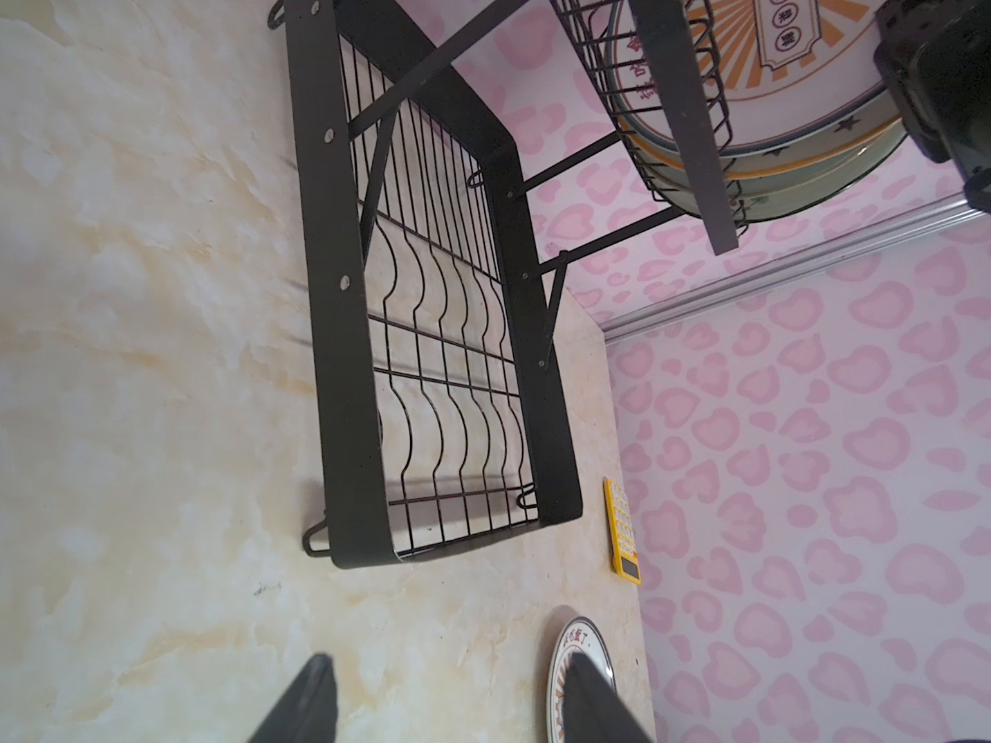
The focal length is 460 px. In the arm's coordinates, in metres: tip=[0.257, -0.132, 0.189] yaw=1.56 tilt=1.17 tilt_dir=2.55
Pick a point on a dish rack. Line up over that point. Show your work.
Dish rack: at (447, 447)
Spot straight below the gripper: (97, 660)
Error right in the image ≈ 0.223 m
Error up in the image ≈ 0.147 m
Image right, in the arm's axes = (cos(yaw), sin(yaw)) = (cos(1.56), sin(1.56)) = (0.011, 1.000)
Image up, in the arm's axes = (-sin(yaw), cos(yaw)) = (-1.000, 0.011)
Move = error right · image right + error up · image up = 0.223 · (0.011, 1.000) + 0.147 · (-1.000, 0.011) = (-0.145, 0.225) m
Goal = tip + move = (0.257, -0.132) + (-0.145, 0.225) = (0.112, 0.093) m
Length of the move = √((-0.145)² + 0.225²) = 0.268 m
Lined up already (within 0.02 m)? 0.268 ≥ 0.02, so no
